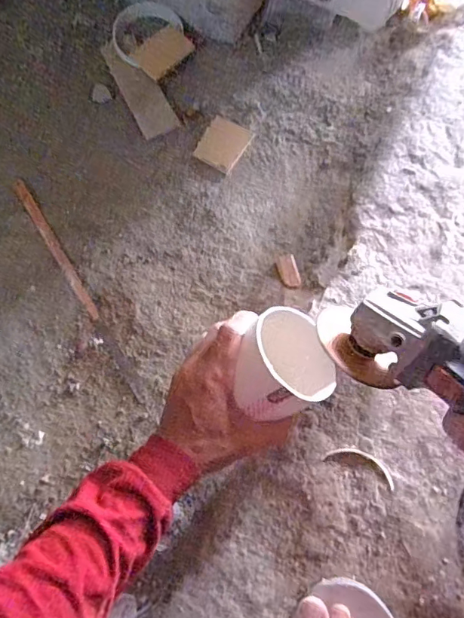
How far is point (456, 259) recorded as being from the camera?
516 millimetres

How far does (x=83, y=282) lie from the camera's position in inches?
21.80

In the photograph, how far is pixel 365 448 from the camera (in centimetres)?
47.1

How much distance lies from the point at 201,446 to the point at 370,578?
0.717 feet

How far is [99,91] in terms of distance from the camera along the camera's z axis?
2.024ft

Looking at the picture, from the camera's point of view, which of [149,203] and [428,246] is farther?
[149,203]

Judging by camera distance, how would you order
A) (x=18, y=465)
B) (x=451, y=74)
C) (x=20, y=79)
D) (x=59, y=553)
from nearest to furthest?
(x=59, y=553)
(x=18, y=465)
(x=451, y=74)
(x=20, y=79)

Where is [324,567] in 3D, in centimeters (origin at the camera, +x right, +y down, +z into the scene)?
(8.6, 24.2, 44.7)

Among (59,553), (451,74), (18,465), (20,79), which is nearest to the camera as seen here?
(59,553)

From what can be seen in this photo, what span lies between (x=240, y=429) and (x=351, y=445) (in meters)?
0.14

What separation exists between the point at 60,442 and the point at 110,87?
1.457 ft

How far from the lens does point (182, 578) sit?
45.1 centimetres

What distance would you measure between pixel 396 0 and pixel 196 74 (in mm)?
246

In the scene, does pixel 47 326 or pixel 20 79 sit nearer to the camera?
pixel 47 326

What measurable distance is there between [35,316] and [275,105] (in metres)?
0.39

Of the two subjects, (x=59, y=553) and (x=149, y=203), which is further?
(x=149, y=203)

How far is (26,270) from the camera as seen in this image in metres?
0.56

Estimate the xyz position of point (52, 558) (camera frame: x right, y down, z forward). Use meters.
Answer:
(-0.121, 0.167, 0.319)

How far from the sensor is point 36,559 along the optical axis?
0.32m

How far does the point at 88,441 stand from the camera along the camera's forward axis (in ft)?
1.69

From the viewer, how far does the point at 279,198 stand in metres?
0.58

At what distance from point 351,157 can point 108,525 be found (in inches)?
18.87

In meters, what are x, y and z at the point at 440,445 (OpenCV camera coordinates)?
(0.207, 0.135, 0.473)
